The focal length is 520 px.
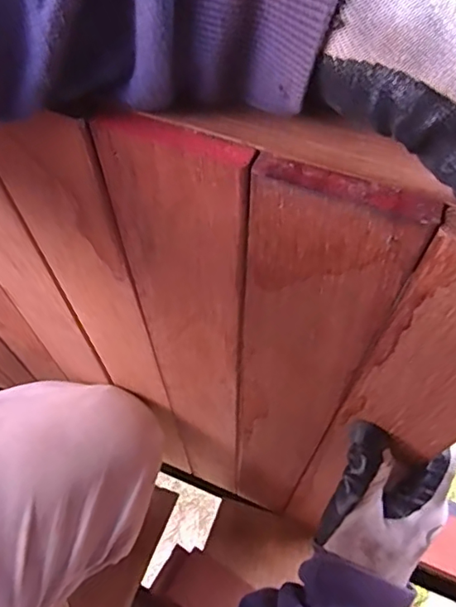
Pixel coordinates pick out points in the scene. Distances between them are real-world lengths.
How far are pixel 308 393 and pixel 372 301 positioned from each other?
0.397 ft

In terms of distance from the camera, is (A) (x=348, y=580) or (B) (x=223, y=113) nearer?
(B) (x=223, y=113)

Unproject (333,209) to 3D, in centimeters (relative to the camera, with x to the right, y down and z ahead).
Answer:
(3.7, -3.3, 18.1)

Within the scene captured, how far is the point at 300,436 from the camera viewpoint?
0.41m

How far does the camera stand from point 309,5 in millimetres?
144

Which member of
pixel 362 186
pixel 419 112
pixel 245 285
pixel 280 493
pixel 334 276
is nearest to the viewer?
pixel 419 112

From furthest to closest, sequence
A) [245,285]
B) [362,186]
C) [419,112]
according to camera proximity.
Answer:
[245,285] → [362,186] → [419,112]

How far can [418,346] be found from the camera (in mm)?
231

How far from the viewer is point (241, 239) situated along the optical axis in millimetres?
221

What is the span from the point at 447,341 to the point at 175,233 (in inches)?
5.01

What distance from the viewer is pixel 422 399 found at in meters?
0.27

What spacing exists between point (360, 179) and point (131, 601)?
0.67m

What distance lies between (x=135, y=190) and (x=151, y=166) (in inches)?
0.87

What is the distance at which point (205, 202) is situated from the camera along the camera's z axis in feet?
0.68

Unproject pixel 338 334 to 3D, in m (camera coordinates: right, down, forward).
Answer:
(0.053, 0.015, 0.251)

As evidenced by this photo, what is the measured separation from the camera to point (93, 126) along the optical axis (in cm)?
20.0

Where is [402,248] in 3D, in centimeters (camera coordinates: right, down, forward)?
(6.2, -1.9, 18.4)

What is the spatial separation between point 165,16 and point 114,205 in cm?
10.2

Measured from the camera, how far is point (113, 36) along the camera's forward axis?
17.2cm

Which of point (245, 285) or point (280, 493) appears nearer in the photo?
point (245, 285)

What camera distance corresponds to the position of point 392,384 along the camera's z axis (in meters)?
0.27

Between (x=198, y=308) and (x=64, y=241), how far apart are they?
0.276 feet

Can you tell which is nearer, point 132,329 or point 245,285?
point 245,285
